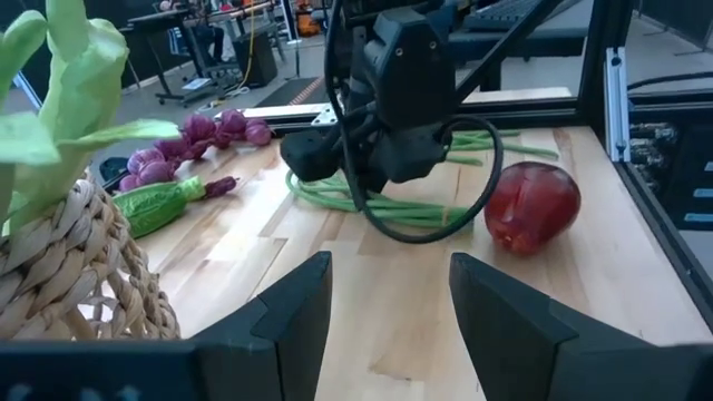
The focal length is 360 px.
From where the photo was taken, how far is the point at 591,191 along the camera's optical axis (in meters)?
0.40

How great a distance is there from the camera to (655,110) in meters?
0.49

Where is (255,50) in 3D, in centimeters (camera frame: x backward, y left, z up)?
(-427.7, 123.8, 182.8)

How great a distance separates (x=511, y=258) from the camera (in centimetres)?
33.4

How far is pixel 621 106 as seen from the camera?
449 mm

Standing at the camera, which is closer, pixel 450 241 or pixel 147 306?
pixel 147 306

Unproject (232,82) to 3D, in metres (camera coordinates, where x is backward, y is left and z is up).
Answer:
(-4.415, 1.564, 1.489)

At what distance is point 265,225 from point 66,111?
1.125 feet

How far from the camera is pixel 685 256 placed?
300mm

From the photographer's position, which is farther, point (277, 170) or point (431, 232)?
point (277, 170)

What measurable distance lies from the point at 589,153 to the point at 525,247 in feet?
0.76

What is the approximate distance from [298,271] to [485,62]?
20.47 inches

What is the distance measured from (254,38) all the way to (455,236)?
457.5cm

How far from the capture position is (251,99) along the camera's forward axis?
3.90 metres

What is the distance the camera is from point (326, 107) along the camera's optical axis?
2.334 feet

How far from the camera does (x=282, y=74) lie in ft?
15.00

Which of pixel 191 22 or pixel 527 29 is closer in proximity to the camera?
pixel 527 29

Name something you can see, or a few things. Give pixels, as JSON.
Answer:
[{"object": "thick black cable", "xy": [482, 204]}]
